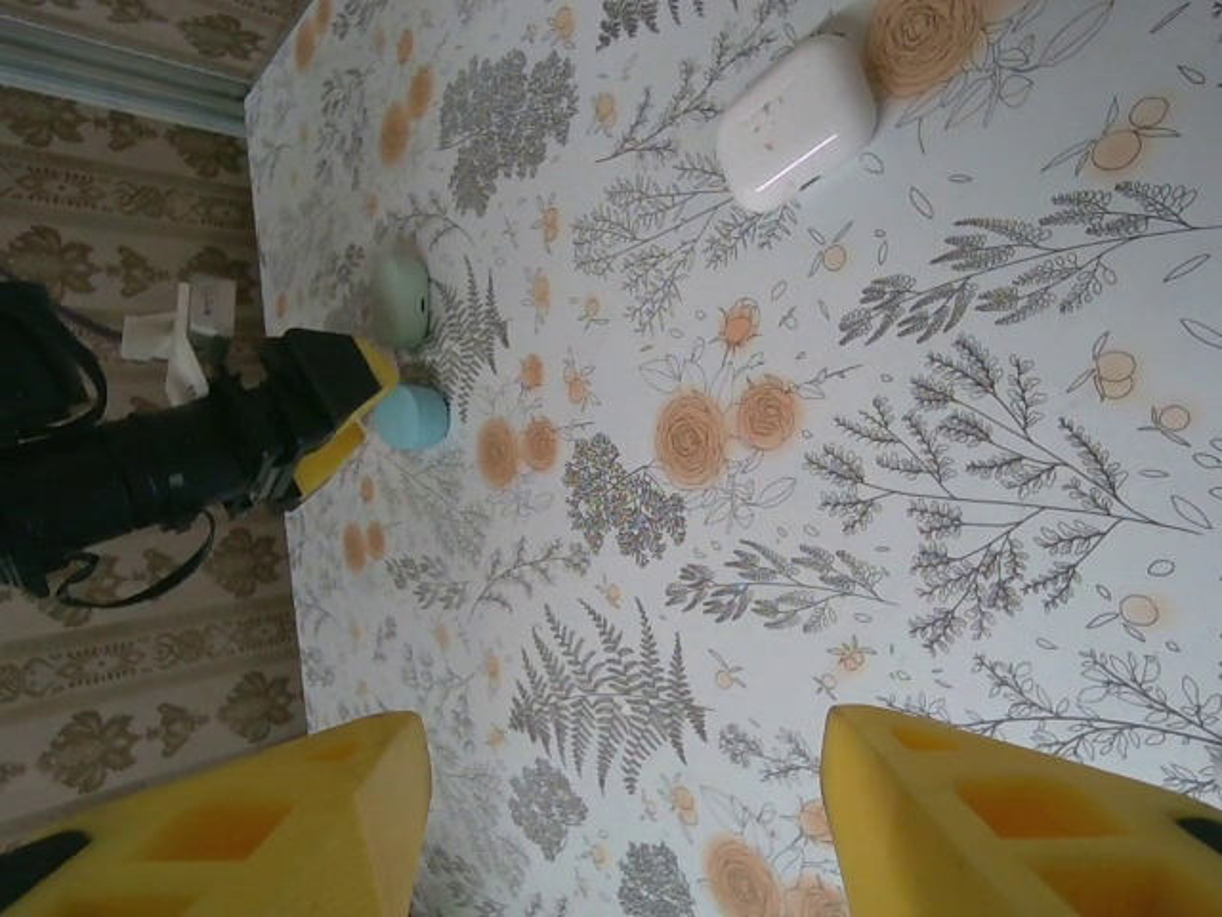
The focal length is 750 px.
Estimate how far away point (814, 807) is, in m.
0.292
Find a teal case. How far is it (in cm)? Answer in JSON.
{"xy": [409, 413], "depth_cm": 45.6}
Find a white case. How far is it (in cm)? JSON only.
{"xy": [797, 121], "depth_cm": 25.5}
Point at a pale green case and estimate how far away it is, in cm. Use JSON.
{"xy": [401, 297], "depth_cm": 45.9}
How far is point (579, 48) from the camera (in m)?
0.362
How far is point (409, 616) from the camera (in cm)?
52.6
